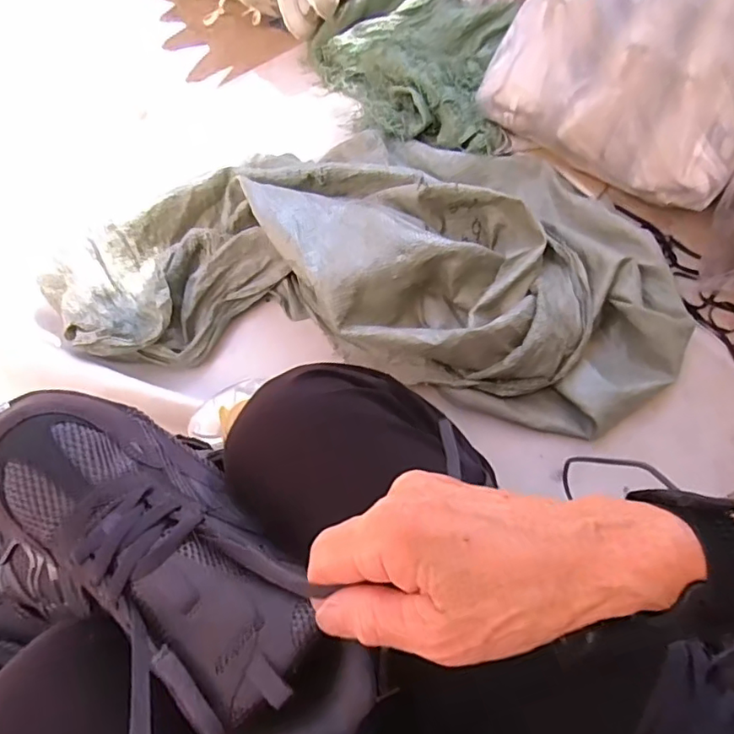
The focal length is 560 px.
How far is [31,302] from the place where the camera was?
83.0 centimetres

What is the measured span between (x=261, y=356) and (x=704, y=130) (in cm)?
74.6

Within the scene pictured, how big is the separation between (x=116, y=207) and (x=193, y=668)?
2.893 feet

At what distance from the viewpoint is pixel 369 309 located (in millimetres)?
733

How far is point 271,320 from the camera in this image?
837 millimetres

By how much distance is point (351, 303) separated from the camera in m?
0.707

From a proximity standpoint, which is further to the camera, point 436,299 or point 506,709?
point 436,299

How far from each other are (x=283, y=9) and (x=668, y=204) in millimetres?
740

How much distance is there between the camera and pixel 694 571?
19.8 centimetres

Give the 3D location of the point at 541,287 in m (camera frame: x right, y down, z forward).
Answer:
(0.232, -0.106, 0.745)

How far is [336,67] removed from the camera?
40.18 inches

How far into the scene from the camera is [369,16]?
1.045 meters

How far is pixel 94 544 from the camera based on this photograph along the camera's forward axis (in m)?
0.275

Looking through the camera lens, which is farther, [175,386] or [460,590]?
[175,386]

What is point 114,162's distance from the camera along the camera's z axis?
992 millimetres

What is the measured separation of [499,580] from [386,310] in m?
0.574

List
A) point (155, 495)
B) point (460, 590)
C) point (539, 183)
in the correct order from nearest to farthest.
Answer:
point (460, 590) < point (155, 495) < point (539, 183)

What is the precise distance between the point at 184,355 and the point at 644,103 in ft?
2.581

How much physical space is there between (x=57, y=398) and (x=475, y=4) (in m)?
1.092

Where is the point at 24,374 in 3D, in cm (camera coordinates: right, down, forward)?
(-49.9, 1.0, 81.6)

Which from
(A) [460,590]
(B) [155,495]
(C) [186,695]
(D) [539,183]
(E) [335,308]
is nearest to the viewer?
(A) [460,590]

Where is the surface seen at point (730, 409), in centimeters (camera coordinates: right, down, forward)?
(51.8, 6.1, 79.8)

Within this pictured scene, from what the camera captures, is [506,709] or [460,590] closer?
[460,590]
